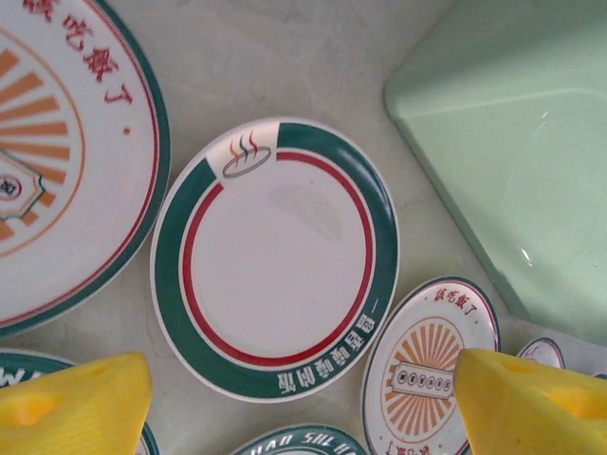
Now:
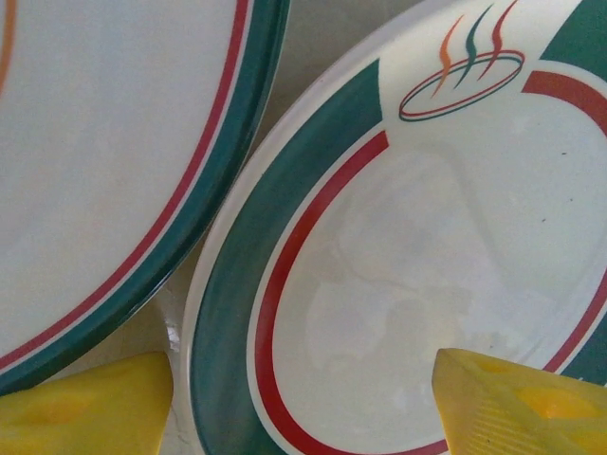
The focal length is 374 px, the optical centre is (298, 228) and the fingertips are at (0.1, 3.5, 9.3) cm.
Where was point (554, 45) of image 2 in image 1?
[280, 142]
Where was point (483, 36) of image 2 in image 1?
[246, 143]
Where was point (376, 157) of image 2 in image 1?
[220, 193]
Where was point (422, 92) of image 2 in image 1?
[230, 166]
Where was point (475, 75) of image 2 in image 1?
[251, 157]
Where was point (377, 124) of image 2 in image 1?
[214, 180]
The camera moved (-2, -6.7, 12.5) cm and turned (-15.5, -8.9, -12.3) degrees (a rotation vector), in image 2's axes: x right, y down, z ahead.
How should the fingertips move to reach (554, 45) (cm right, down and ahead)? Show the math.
Same point in image 1: (280, 142)
Lens distortion: small
Corrected for the turn = (280, 142) rotated by (15.5, 8.9, 12.3) degrees = (372, 29)
Shift in x = 372 - 554 = -182 px
Pixels from centre = 372 - 298 = 74 px
Depth = (focal length × move right - pixels from centre × move ahead) / shift = (374 × (-2) - 74 × 12.5) / (-182) = (-748 - 925) / (-182) = -1673 / (-182) = 9.2 cm
Right of the camera ≈ 6.4 cm
Down from the camera ≈ -4.6 cm
From the fingertips = (right, down, depth) - fingertips = (6.4, -4.6, 9.2) - (0.1, 3.5, 9.3) = (6.3, -8.1, -0.1) cm
Would the fingertips close on that exact spot? no
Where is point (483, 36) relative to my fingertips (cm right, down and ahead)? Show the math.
Same point in image 1: (246, 143)
Lens distortion: small
Corrected for the turn = (246, 143) rotated by (15.5, 8.9, 12.3) degrees = (335, 24)
Shift in x = 335 - 483 = -148 px
Pixels from centre = 335 - 298 = 37 px
Depth = (focal length × move right - pixels from centre × move ahead) / shift = (374 × (-2) - 37 × 12.5) / (-148) = (-748 - 462.5) / (-148) = -1210.5 / (-148) = 8.2 cm
Right of the camera = (x - centre x) × depth / focal length = (483 - 298) × 8.2 / 374 = 4.1 cm
Down from the camera = (y - centre y) × depth / focal length = (36 - 228) × 8.2 / 374 = -4.2 cm
From the fingertips = (right, down, depth) - fingertips = (4.1, -4.2, 8.2) - (0.1, 3.5, 9.3) = (4.0, -7.7, -1.1) cm
Would the fingertips close on that exact spot? no
